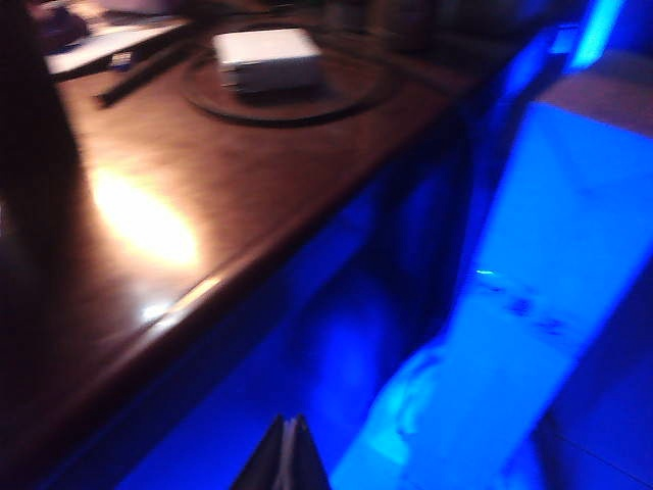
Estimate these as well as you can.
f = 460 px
Q1. How far into the scene is pixel (138, 55), counting from the camera?
[1] 87.1 centimetres
[2] 45.3 centimetres
A1. 2

Q2. what's the real distance pixel (50, 137) to pixel (561, 222)
[1] 37.1 centimetres
[2] 66.9 centimetres
A2. 1

Q3. What is the distance between the camera and pixel (147, 103)?
[1] 20.6 centimetres
[2] 38.2 centimetres
[3] 11.1 centimetres
[4] 70.7 centimetres
A3. 2

Q4. How far off is pixel (50, 137) from whoever took this picture?
[1] 119.7 centimetres
[2] 15.6 centimetres
[3] 30.7 centimetres
[4] 60.6 centimetres
A4. 3

Q5. how much behind pixel (292, 200) is pixel (374, 115)
[1] 44.9 centimetres
[2] 26.2 centimetres
[3] 15.3 centimetres
[4] 8.9 centimetres
A5. 4

Q6. Tell me the distance from the camera to pixel (561, 222).
[1] 36.1 centimetres
[2] 65.1 centimetres
[3] 11.1 centimetres
[4] 20.0 centimetres
A6. 1

Q7. the depth at pixel (59, 153)?
[1] 68.9 centimetres
[2] 150.0 centimetres
[3] 31.6 centimetres
A7. 3

Q8. what's the real distance pixel (292, 200) to pixel (147, 103)
[1] 18.1 centimetres
[2] 83.7 centimetres
[3] 30.1 centimetres
[4] 50.2 centimetres
A8. 1

